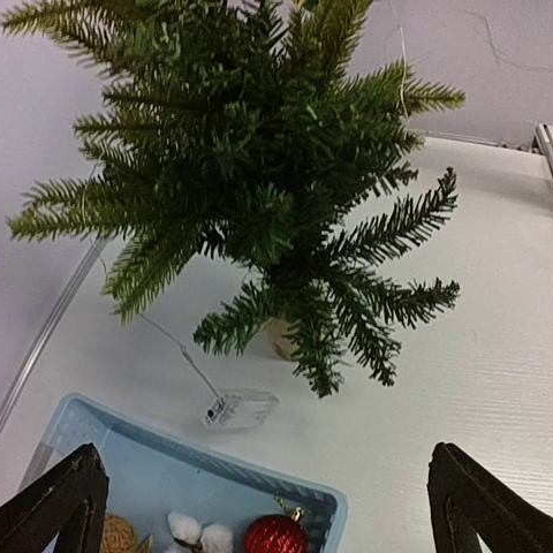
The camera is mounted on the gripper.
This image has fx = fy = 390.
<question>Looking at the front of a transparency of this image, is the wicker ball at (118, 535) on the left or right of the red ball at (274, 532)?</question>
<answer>Left</answer>
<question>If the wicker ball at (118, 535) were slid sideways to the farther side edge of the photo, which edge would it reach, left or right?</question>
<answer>Right</answer>
